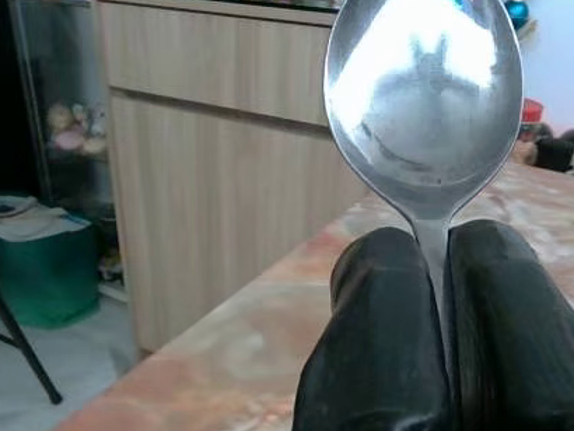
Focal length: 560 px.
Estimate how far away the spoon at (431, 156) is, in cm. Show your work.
True span: about 3.5 cm
Edge pixels: (331, 128), (495, 174)
Span in the image = sqrt((495 - 331)^2 + (174 - 128)^2) = 170 px
Distance from the camera = focal length * true span / span in the image = 560 * 3.5 / 170 = 11.5 cm
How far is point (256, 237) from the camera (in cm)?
103.6
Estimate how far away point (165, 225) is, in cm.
111.9
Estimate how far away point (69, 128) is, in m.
1.505
